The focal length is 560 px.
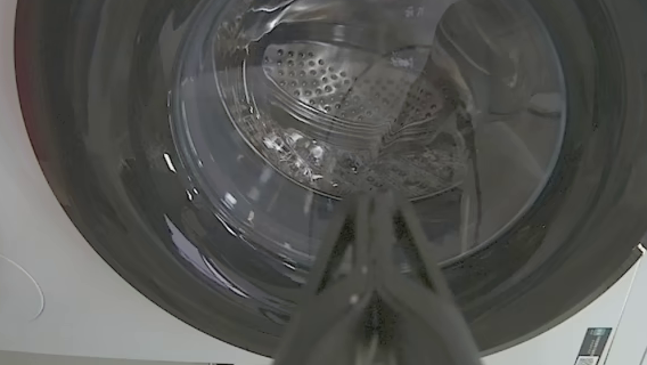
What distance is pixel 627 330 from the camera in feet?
1.935

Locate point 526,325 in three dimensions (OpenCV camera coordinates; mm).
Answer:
(188, 132, 505)

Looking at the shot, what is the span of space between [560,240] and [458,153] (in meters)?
0.117

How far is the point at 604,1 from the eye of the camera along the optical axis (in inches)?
14.65

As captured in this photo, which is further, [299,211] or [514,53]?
[299,211]

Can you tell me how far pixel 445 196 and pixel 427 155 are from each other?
0.146 feet

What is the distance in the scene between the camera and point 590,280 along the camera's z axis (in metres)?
0.468

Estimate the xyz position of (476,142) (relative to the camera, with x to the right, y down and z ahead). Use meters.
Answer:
(0.136, -0.036, 0.485)

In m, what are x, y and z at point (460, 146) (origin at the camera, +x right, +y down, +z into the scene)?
(0.123, -0.032, 0.493)

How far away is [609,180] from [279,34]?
0.296 m

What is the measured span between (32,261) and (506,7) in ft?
1.725

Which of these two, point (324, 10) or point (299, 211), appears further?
point (299, 211)

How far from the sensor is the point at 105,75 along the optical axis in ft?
1.458

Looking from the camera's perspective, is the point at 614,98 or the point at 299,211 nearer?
the point at 614,98

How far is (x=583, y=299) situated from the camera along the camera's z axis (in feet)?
1.566

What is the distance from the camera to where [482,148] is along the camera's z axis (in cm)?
48.5

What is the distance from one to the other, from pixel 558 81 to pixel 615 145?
0.226ft

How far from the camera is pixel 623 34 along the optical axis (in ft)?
1.248

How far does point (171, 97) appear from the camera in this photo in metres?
0.472

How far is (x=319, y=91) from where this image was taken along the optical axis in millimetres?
496

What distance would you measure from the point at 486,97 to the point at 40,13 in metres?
0.344
